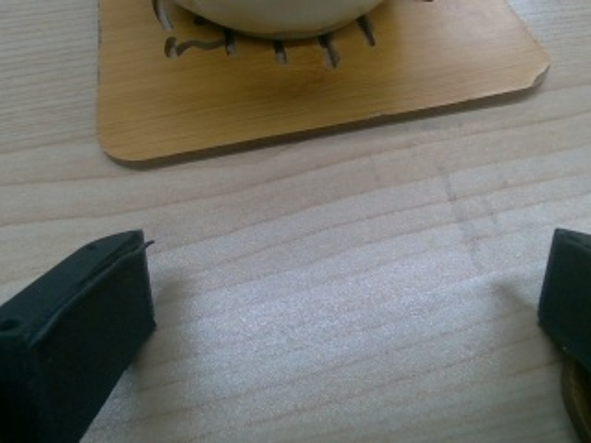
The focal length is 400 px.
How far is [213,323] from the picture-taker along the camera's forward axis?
3.80 inches

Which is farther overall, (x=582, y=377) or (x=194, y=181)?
(x=194, y=181)

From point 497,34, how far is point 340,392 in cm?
12.5

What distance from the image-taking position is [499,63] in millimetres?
127

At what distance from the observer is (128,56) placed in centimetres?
13.3

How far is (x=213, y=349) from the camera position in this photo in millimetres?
94

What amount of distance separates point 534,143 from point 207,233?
0.099 m

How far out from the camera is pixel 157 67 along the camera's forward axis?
13.0 cm

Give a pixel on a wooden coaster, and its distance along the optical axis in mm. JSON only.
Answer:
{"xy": [318, 102], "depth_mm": 122}

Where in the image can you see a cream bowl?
(281,15)

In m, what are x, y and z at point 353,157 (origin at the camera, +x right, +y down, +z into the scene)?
(0.017, -0.019, 0.117)

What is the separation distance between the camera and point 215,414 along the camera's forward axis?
0.088m

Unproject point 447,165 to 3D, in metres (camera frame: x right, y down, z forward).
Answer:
(0.044, -0.016, 0.114)

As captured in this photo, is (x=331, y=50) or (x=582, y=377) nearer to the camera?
(x=582, y=377)

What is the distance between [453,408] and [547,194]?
0.064 meters

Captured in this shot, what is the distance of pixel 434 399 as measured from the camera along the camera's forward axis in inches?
3.45

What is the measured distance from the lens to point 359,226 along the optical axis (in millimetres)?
107

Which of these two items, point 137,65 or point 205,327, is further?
point 137,65

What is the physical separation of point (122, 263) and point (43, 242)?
0.155 ft
